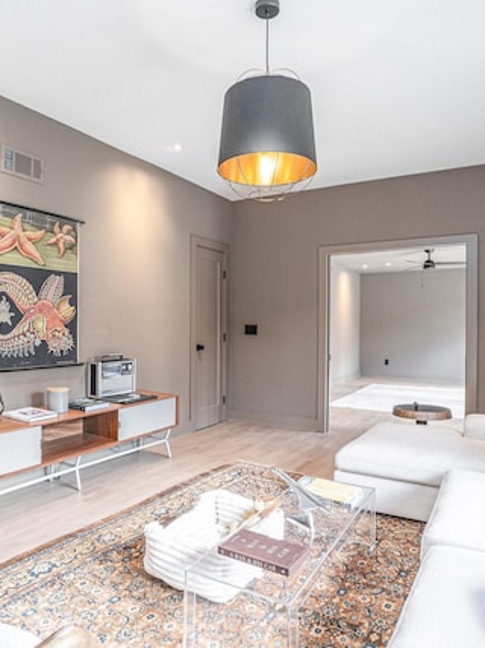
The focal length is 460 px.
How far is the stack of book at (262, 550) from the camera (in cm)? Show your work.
Edge pixels: (225, 539), (301, 563)
Actual size ≈ 30.1 cm
Apparent size = √((301 − 225)² + (563 − 539)²) = 80 px
Depth = focal length × actual size / apparent size = 460 × 30.1 / 80 = 173.1 cm
